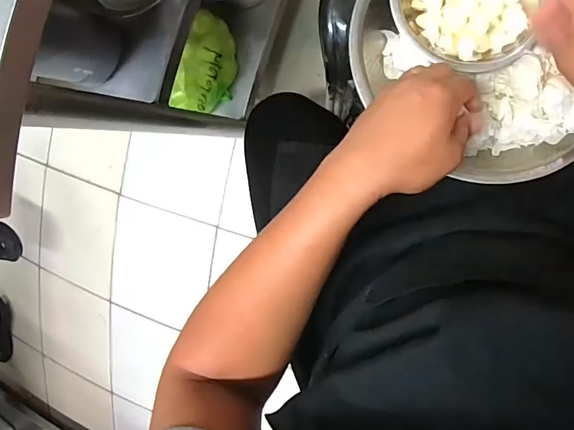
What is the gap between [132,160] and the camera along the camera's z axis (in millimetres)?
1208

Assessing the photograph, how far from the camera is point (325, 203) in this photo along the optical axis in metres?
0.377

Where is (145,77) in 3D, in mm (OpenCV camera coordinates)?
(-199, -170, 597)

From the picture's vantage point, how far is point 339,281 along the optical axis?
0.470 meters

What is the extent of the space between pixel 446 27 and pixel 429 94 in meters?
0.161

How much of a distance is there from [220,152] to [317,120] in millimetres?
448

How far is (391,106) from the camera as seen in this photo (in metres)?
0.376

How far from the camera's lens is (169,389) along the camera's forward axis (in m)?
0.376

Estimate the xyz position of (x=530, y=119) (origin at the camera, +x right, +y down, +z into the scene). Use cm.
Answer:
(26.6, -10.6, 46.7)

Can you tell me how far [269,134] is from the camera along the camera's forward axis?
742 millimetres

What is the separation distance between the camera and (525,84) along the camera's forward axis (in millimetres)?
452

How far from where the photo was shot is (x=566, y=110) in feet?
1.434

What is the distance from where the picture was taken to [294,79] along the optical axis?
3.579 feet

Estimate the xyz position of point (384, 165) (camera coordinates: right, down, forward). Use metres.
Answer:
(0.077, -0.039, 0.368)
